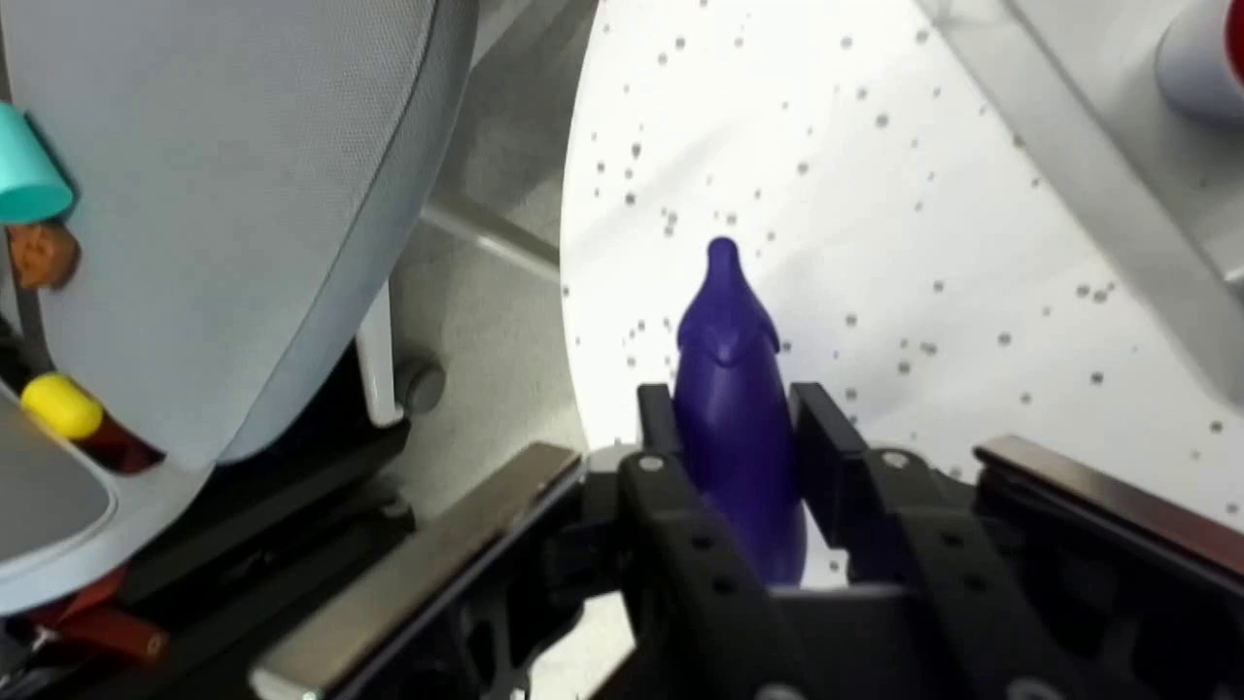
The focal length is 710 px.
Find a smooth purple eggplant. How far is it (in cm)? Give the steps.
Location: (734, 427)
Edges: (676, 423), (788, 406)
Size in the image = √((788 - 676)² + (423 - 406)²) = 113 px
Actual size ≈ 2.4 cm
Depth = focal length × actual size / size in the image = 710 × 2.4 / 113 = 15.1 cm
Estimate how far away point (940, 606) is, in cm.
9.0
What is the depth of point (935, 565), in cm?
9.5
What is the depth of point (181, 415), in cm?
47.1
